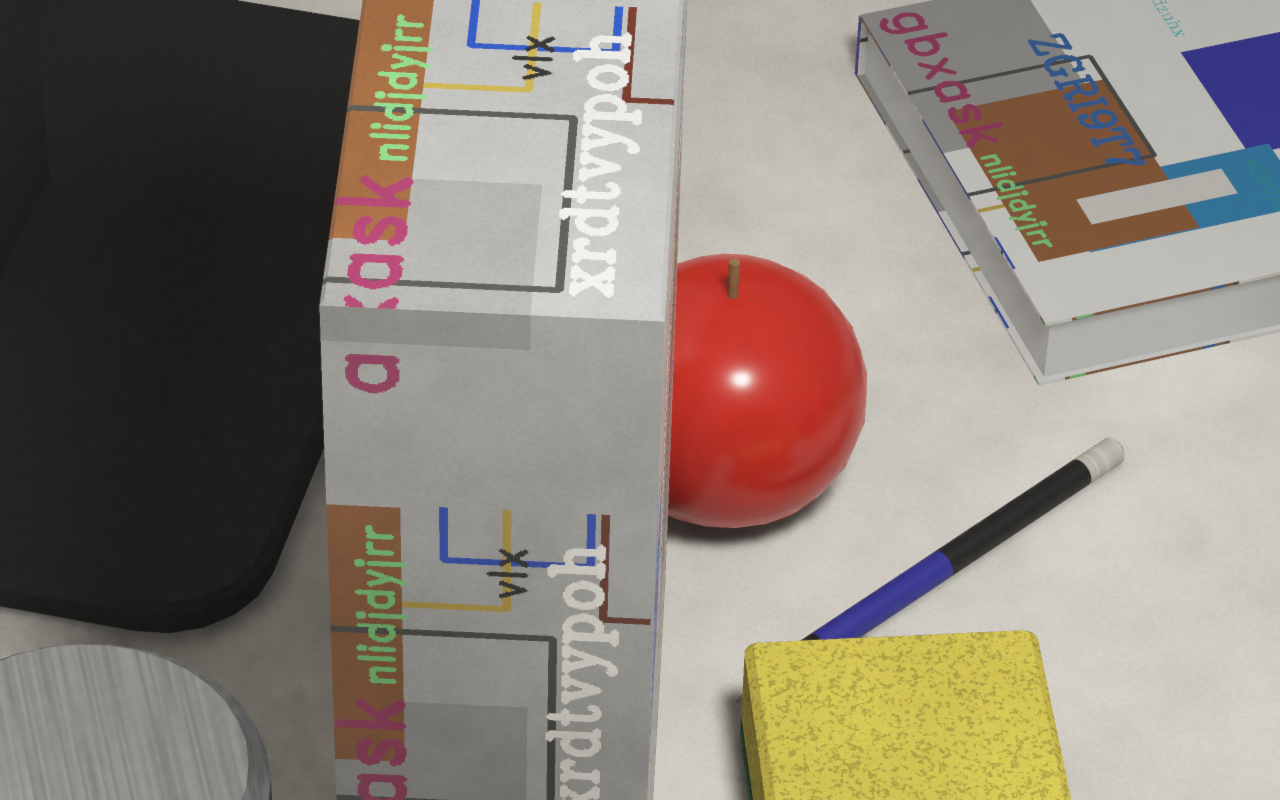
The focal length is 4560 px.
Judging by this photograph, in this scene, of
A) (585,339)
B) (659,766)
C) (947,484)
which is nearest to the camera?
(585,339)

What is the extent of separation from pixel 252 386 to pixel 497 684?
246 mm

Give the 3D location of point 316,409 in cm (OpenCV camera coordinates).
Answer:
(-7.7, 0.2, 108.4)

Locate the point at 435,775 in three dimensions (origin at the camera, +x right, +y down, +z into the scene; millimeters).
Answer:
(-39, 72, 878)

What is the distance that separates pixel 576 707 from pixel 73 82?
1.191 feet

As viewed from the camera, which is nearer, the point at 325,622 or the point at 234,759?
the point at 234,759

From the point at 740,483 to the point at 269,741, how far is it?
0.122 metres

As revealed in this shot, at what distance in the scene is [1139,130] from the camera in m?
1.150

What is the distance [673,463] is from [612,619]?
194 mm

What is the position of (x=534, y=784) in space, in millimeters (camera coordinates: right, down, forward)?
(-20, 74, 878)

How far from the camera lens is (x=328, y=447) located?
819 mm

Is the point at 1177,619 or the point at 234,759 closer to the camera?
the point at 234,759

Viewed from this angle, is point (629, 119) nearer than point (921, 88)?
Yes

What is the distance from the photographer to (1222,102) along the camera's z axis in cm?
115.8

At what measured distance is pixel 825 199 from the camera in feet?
3.802

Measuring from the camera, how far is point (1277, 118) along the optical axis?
1154 mm

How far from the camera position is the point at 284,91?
3.837ft

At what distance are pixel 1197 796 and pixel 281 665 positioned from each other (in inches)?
8.21

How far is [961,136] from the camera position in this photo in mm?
1146

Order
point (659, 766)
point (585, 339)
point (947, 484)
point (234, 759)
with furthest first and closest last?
1. point (947, 484)
2. point (659, 766)
3. point (234, 759)
4. point (585, 339)

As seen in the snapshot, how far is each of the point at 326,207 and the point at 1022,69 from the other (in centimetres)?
18.2

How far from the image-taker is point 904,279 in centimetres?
113.7

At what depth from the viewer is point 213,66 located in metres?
1.176
